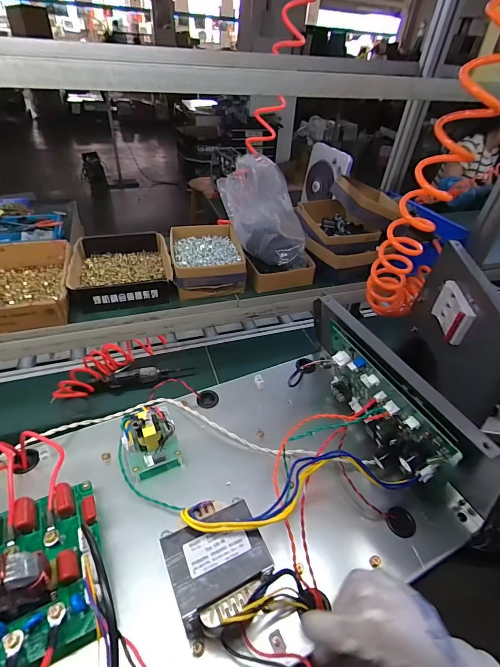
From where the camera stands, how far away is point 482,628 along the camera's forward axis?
0.673 meters

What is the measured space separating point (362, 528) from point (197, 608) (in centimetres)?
19.8

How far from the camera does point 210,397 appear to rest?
480 millimetres

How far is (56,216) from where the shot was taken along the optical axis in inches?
66.72

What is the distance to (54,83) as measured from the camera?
0.368m

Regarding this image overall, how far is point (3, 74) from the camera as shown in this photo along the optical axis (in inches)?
13.72

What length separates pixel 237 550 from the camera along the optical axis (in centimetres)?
27.8

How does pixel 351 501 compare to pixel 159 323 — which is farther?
pixel 159 323

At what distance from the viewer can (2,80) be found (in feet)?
1.153

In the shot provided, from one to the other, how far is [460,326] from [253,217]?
0.499m

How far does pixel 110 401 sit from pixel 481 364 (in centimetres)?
90.3

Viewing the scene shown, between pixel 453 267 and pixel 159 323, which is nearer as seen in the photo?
pixel 453 267

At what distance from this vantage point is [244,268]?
2.240 ft

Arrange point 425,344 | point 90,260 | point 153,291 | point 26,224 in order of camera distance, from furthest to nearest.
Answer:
point 26,224 > point 90,260 > point 153,291 > point 425,344

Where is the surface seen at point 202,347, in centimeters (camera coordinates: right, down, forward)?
(-16.2, 4.6, 117.8)

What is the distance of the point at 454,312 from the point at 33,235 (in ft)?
5.398

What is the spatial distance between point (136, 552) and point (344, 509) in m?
0.226

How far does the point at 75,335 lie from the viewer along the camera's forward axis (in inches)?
25.04

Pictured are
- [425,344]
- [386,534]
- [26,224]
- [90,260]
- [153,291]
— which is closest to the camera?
[386,534]

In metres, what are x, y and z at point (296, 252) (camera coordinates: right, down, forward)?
(0.100, -0.174, 0.745)

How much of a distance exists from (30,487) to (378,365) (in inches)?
16.28

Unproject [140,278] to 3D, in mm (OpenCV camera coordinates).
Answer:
(-223, -113, 704)
